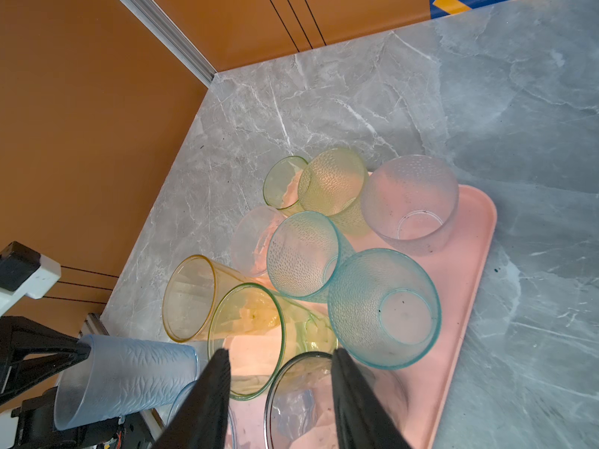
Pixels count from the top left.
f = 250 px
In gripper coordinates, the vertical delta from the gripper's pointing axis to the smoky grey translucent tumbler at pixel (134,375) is 19.9 centimetres down.
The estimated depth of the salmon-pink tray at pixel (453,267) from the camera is 26.2 centimetres.
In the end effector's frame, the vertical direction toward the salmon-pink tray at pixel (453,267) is down.
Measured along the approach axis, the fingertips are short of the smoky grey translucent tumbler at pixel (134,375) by 12.5 centimetres.
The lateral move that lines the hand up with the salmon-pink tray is 17.4 centimetres right.
